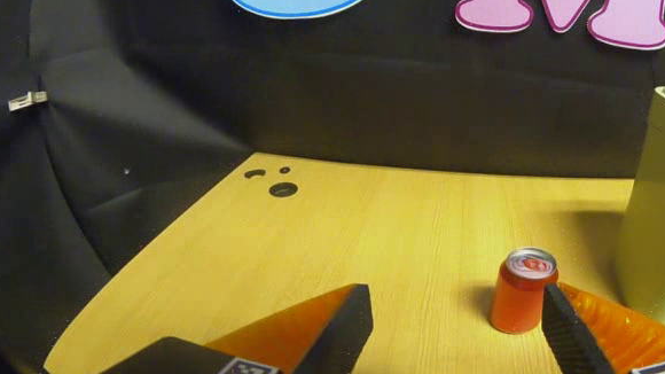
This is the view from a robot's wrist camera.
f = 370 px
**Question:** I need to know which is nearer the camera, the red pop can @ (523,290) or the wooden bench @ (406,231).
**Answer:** red pop can

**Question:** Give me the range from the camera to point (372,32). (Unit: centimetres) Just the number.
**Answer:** 52.9

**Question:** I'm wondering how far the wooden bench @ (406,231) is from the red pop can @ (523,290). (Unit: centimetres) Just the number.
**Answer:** 26.2

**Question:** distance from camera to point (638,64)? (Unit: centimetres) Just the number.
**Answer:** 39.6

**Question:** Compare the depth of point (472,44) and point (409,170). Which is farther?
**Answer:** point (409,170)

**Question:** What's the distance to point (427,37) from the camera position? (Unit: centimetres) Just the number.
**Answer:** 50.5

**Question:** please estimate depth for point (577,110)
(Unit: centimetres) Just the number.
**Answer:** 49.6

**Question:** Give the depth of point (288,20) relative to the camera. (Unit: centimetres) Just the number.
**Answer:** 55.4

